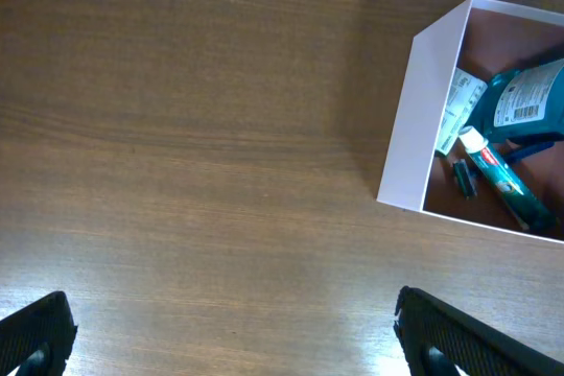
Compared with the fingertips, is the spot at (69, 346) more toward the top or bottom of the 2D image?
Bottom.

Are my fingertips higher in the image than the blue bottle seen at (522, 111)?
No.

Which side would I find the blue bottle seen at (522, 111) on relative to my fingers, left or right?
Right.

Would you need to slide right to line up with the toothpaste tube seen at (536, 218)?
Yes.

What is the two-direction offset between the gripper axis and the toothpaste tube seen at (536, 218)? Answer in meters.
Right by 0.324 meters; down by 0.118 meters.

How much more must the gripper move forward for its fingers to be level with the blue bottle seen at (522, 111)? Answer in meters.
0.240 meters.

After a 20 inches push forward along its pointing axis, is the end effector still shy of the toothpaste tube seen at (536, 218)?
No.

